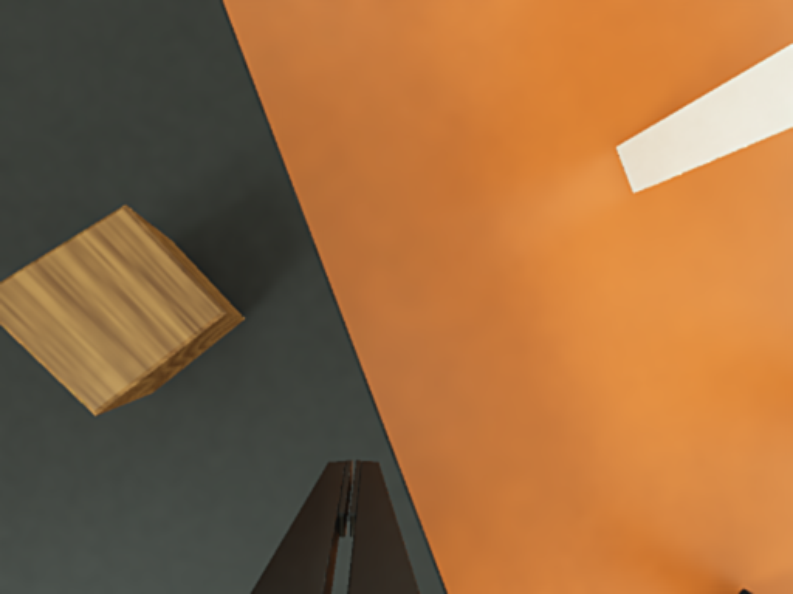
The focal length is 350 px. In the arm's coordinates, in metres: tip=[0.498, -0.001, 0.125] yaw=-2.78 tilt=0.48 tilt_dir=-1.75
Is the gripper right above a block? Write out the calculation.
Block: at (115, 311)
Where the gripper would land: (326, 409)
Gap right in the image: about -0.073 m
Gap up in the image: about 0.042 m
Image right, in the arm's axes = (cos(yaw), sin(yaw)) = (cos(-2.78), sin(-2.78)) = (-0.935, -0.354)
Image up, in the arm's axes = (-sin(yaw), cos(yaw)) = (0.354, -0.935)
Move = gap right * image right + gap up * image up = -0.073 * (-0.935, -0.354) + 0.042 * (0.354, -0.935) = (0.083, -0.013) m
Goal = tip + move = (0.498, -0.001) + (0.083, -0.013) = (0.581, -0.014) m
Length of the move = sqrt(0.083^2 + (-0.013)^2) = 0.084 m
Lined up (within 0.02 m)? 0.084 >= 0.02, so no
